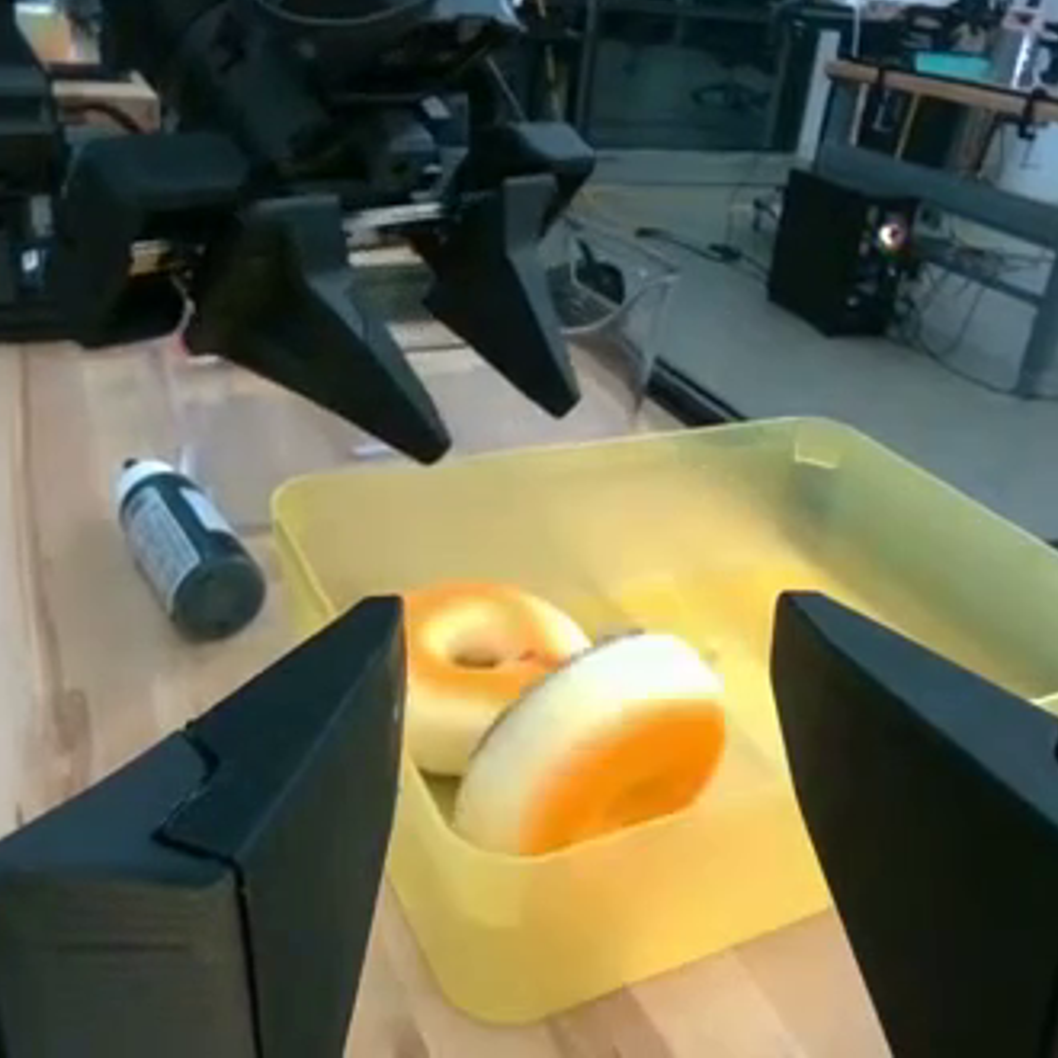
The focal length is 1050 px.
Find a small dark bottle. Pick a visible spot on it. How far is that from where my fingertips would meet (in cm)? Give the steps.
Where the fingertips would meet: pixel (617, 651), depth ≈ 10.9 cm
Small dark bottle: pixel (193, 562), depth ≈ 37.5 cm
Ahead = object depth − fingertip depth = 37.5 − 10.9 = 26.6 cm
Right of the fingertips ≈ -12.6 cm
Down from the fingertips ≈ 1.3 cm
Total distance = √(ahead² + right² + down²) = √(26.6² + (-12.6)² + 1.3²) = 29.5 cm
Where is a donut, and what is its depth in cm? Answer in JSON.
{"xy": [601, 751], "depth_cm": 25.3}
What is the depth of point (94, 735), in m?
0.337
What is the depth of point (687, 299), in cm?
369.9
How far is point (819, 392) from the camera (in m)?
3.014
